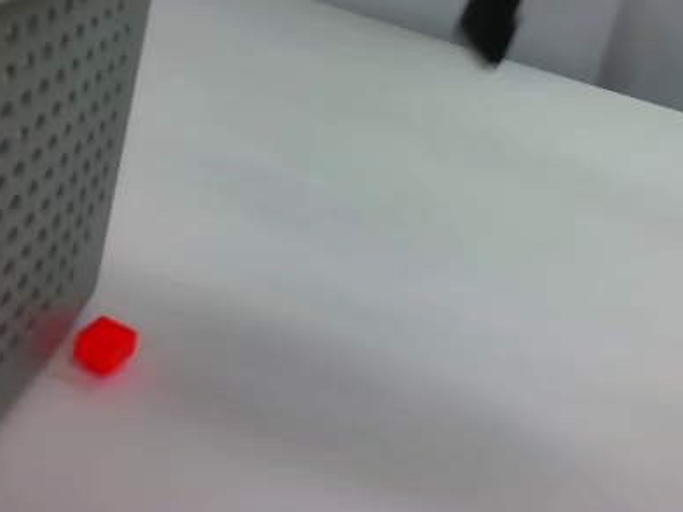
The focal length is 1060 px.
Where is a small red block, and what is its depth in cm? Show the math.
Position in the image: (105, 342)
Opposite edges: (83, 367), (123, 326)
Size in pixels = sqrt((123 - 83)**2 + (367 - 326)**2) = 57 px
Actual size ~ 1.9 cm
Depth = focal length * actual size / size in pixels = 1060 * 1.9 / 57 = 35.3 cm
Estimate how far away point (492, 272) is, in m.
0.50
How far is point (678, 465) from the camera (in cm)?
39.2
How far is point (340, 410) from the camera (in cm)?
37.9
